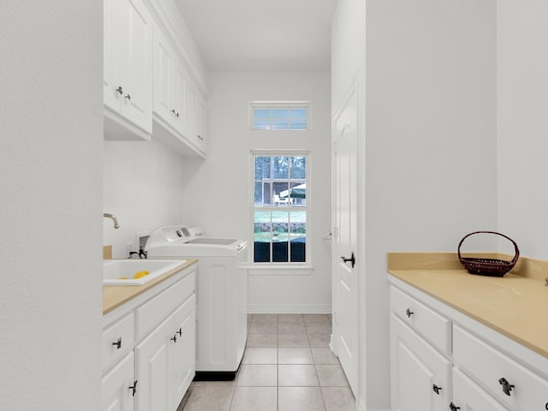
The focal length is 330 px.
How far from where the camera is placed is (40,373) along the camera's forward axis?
0.54 meters

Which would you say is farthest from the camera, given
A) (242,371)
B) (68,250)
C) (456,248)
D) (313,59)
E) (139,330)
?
(313,59)

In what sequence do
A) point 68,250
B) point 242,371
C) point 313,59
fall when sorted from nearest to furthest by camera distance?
point 68,250 → point 242,371 → point 313,59

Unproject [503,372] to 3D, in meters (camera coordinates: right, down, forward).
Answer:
(0.64, 0.47, 0.89)

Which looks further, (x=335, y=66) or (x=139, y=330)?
(x=335, y=66)

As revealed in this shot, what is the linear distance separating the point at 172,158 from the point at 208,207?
75cm

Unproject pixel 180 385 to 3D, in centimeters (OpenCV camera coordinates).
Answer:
(-56, 108, 199)

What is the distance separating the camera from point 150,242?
2.75 metres

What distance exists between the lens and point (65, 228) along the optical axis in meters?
0.61

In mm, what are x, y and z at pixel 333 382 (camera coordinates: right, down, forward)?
(435, 1284, 2371)

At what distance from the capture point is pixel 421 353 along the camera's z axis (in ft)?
4.57

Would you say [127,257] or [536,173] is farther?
[127,257]

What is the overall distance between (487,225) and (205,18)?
9.20 feet

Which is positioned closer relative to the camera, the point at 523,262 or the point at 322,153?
the point at 523,262

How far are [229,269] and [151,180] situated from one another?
121 cm

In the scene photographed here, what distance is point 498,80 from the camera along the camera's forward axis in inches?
71.4

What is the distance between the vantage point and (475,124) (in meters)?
1.83

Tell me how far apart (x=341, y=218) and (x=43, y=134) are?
2.22 m

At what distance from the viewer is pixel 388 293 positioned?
1.81 m

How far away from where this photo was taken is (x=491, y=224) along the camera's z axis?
72.1 inches

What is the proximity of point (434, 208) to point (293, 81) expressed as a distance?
9.26 feet

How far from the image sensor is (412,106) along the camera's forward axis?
6.00 feet

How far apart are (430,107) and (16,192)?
1.91m
